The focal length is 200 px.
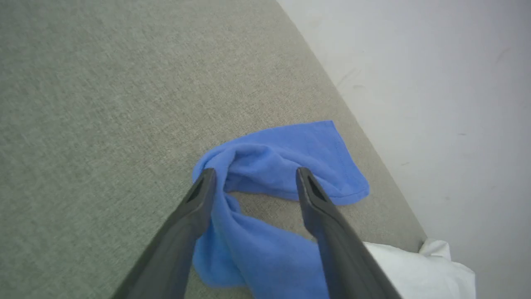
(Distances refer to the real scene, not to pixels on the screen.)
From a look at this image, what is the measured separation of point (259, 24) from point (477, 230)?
668 millimetres

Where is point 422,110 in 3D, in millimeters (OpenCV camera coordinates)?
(340, -74, 437)

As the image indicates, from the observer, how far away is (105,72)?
0.499 ft

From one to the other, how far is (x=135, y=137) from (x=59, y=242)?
7.3 cm

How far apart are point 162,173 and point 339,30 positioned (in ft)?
1.590

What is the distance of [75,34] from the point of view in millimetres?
152

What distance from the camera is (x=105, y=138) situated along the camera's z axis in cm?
13.7

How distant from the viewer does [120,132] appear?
14.3cm

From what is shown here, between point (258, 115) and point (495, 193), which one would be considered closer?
point (258, 115)

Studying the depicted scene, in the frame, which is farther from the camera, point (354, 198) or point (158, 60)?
point (354, 198)

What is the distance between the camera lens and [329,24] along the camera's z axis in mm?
468

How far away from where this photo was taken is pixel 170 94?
0.570 feet

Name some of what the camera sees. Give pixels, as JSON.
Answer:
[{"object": "bent blue sleeve", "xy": [269, 249]}]

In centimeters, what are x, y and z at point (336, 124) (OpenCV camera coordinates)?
(11.3, -3.2, 32.3)

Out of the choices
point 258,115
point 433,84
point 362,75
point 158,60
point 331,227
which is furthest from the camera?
point 362,75

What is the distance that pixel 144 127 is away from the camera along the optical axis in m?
0.153

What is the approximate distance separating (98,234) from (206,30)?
216mm

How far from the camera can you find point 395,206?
348 mm
